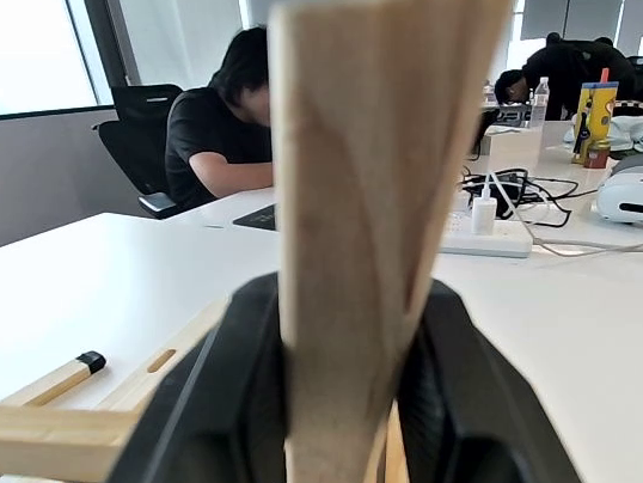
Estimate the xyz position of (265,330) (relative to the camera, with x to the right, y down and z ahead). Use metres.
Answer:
(-0.010, 0.016, 0.063)

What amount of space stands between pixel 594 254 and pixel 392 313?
481mm

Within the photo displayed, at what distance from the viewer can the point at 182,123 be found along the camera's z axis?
104.1 cm

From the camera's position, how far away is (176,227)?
0.65m

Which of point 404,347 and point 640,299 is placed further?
point 640,299

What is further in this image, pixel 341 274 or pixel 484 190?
pixel 484 190

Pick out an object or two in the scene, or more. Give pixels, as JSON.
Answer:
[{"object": "crossbar", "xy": [30, 441]}, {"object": "leg", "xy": [365, 205]}]

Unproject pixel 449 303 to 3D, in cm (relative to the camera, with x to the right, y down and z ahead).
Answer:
(2.5, 1.2, 6.9)

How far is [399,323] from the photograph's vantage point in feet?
0.20

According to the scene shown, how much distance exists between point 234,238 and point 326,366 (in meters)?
0.54

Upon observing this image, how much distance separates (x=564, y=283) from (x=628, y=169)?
31.2cm

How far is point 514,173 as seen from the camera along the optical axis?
719 millimetres

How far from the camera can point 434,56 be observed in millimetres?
50

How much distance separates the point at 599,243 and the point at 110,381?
55.8 centimetres

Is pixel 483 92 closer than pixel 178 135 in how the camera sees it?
Yes

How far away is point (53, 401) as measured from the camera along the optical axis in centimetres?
28.5

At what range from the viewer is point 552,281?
37.7 cm

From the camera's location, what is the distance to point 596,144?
0.90m
